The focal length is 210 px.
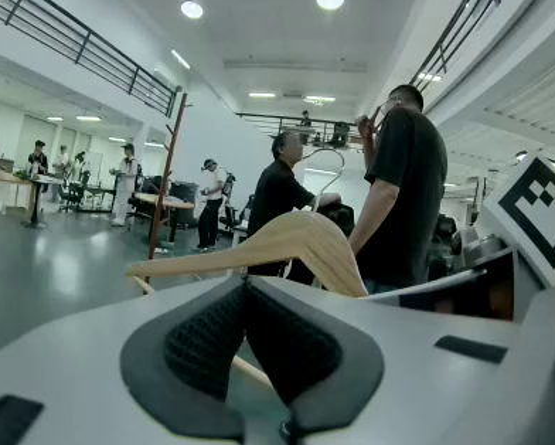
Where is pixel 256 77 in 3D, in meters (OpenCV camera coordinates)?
(-0.695, -5.840, 7.346)

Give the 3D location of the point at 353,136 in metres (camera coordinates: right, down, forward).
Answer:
(2.453, -2.594, 6.288)

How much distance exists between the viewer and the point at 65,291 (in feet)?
4.624

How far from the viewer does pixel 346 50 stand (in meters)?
5.075

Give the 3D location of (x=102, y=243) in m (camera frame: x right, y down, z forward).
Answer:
(-2.658, 0.447, 2.720)

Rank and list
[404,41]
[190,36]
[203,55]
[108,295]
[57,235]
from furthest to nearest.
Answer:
1. [203,55]
2. [190,36]
3. [404,41]
4. [57,235]
5. [108,295]

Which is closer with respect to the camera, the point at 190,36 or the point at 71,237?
the point at 71,237

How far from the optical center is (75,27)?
6.043 ft

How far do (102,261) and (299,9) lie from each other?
21.713 feet

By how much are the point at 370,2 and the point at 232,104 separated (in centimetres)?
717.5

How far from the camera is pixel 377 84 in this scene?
233.01 inches

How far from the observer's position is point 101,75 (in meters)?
2.808

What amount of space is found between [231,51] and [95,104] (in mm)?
4891

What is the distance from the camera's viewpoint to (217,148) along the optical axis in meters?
5.156

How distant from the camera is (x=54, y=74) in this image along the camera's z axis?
1872mm

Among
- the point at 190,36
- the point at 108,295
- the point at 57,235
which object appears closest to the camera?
the point at 108,295

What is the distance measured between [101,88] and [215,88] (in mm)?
5322

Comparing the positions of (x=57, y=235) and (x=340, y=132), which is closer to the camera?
(x=57, y=235)

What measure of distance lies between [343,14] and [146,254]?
21.999ft

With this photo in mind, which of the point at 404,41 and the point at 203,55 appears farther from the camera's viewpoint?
the point at 203,55

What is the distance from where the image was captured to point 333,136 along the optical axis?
654.7 cm

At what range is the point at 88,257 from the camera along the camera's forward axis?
2.167m

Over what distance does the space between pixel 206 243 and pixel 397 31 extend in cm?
665.2
